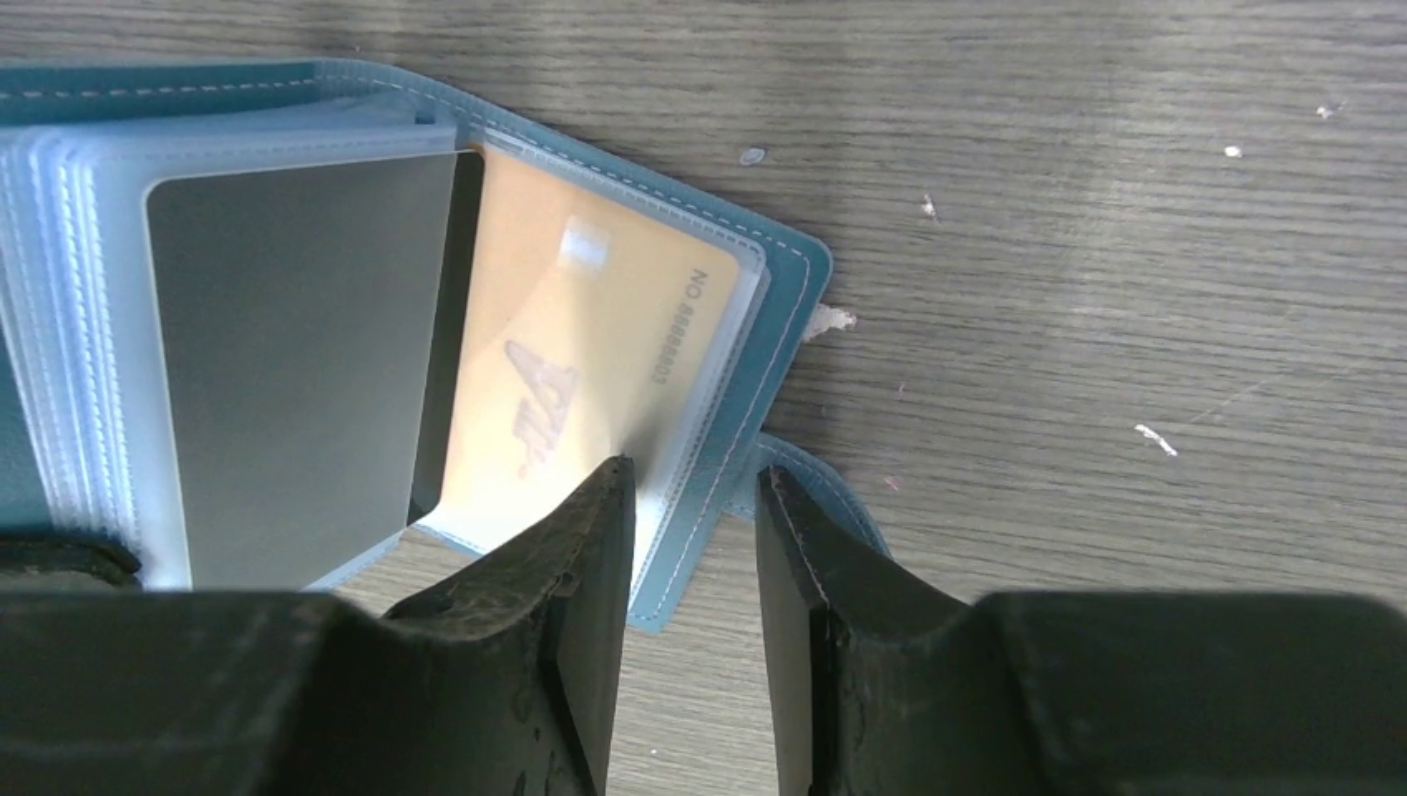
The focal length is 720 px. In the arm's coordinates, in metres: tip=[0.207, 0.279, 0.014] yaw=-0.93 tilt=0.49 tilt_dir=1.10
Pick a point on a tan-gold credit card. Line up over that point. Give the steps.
Tan-gold credit card: pixel (603, 289)
Going straight down, the gripper lands at: (693, 480)
Error right in the image: about -0.017 m
Error up in the image: about 0.040 m
Image right, in the arm's axes = (cos(yaw), sin(yaw)) = (cos(-0.93), sin(-0.93)) = (0.598, -0.802)
Image up, in the arm's axes = (-sin(yaw), cos(yaw)) = (0.802, 0.598)
Move = error right * image right + error up * image up = -0.017 * (0.598, -0.802) + 0.040 * (0.802, 0.598) = (0.022, 0.038) m
New position = tip + move = (0.207, 0.279) + (0.022, 0.038) = (0.229, 0.317) m
Distance to move = sqrt(0.022^2 + 0.038^2) = 0.044 m
Lined up before moving (within 0.02 m)? 0.044 >= 0.02, so no
